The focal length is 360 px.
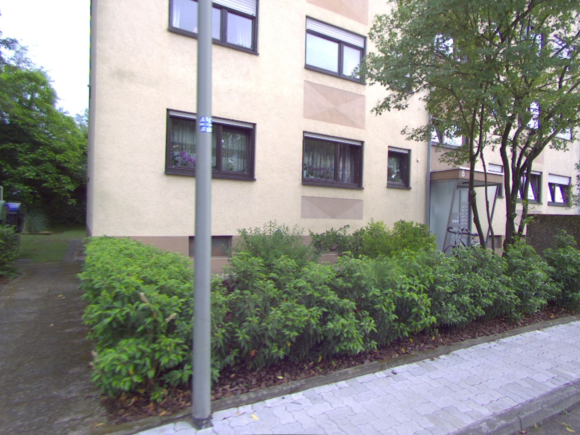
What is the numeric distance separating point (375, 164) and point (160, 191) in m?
5.80

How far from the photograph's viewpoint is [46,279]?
257 inches

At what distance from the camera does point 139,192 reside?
22.5 ft

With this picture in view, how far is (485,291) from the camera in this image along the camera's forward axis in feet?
14.1

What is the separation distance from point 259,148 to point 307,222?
2.11m

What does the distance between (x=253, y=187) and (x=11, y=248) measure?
4819mm

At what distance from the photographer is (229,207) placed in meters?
7.79

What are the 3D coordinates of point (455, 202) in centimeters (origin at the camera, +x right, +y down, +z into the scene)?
(556, -48, 1206)

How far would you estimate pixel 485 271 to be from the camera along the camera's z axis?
15.2 ft

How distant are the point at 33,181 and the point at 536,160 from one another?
92.8ft

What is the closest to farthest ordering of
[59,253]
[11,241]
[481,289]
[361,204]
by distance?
[481,289] < [11,241] < [361,204] < [59,253]

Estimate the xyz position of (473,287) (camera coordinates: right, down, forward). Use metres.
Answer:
(2.18, 0.80, 4.25)

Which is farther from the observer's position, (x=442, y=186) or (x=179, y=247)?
(x=442, y=186)

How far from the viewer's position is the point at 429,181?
11.2 meters

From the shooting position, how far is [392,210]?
10381 millimetres

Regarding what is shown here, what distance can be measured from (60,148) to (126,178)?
68.6 ft

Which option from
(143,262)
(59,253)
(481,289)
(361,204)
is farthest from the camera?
(59,253)

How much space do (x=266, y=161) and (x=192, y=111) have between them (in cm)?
597

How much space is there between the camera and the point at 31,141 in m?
23.5

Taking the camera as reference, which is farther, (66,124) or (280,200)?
(66,124)

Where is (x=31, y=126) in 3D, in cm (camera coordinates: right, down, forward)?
(-1642, -556, 2257)

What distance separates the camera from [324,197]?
9098 millimetres

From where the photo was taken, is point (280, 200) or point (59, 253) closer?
point (280, 200)
